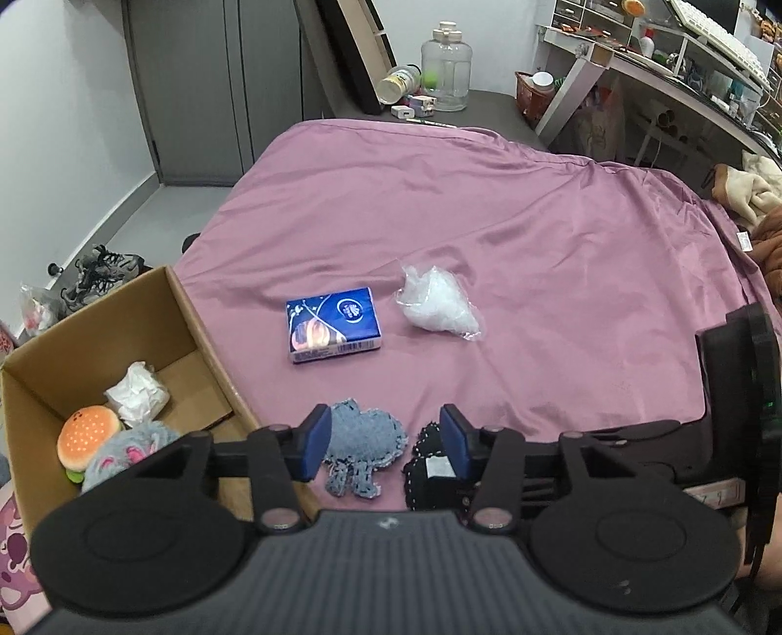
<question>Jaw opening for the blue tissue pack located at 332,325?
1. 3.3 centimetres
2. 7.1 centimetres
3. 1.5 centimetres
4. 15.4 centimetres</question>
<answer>2</answer>
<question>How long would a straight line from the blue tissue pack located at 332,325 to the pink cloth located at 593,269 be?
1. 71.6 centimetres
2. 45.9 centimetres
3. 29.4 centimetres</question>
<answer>3</answer>
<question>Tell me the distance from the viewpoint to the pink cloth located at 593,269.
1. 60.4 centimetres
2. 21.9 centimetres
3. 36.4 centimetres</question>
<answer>3</answer>
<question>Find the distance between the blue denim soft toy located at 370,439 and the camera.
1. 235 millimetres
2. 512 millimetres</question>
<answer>1</answer>
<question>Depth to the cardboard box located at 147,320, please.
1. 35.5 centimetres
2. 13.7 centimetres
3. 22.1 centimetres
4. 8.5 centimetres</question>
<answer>3</answer>
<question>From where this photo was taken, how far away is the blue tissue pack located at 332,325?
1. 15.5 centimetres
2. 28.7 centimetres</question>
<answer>2</answer>
